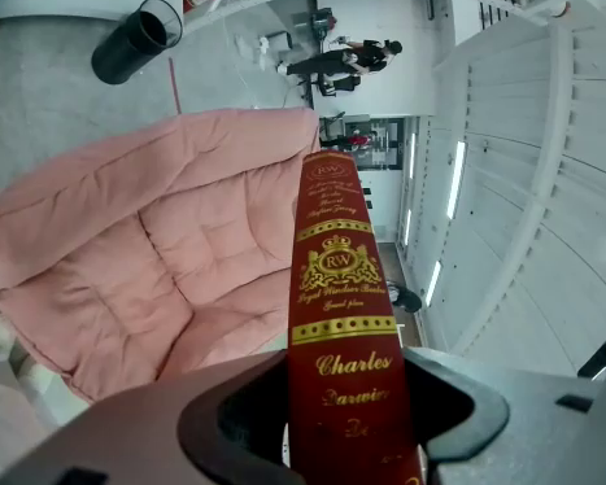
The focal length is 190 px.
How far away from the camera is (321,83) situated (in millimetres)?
3203

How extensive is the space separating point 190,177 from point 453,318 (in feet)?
14.312

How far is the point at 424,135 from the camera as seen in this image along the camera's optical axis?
3.922m

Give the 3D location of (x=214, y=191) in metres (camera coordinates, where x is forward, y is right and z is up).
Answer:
(0.516, -0.237, 0.136)

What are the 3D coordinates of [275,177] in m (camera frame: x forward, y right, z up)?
(0.542, -0.078, 0.181)

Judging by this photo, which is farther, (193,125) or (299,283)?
(193,125)

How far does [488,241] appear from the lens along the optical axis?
2020mm

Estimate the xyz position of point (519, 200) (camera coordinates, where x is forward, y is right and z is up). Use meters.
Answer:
(1.368, 2.385, 0.552)

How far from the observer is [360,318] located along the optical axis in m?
0.092

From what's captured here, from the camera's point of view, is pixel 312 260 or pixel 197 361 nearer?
pixel 312 260

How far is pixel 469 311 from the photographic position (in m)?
2.417

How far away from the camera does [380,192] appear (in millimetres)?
4576

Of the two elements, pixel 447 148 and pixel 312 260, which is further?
pixel 447 148

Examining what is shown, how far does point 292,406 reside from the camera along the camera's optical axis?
8.3 cm

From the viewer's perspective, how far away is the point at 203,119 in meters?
0.346

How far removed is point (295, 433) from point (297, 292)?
0.075 m

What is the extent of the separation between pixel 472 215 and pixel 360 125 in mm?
3368

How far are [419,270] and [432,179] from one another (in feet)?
7.645

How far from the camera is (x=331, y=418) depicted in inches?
2.75

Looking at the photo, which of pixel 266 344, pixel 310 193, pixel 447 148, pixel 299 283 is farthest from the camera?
pixel 447 148

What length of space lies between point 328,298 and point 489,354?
344.8cm

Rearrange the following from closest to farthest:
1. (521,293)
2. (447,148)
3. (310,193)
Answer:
1. (310,193)
2. (521,293)
3. (447,148)

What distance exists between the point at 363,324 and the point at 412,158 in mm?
5241
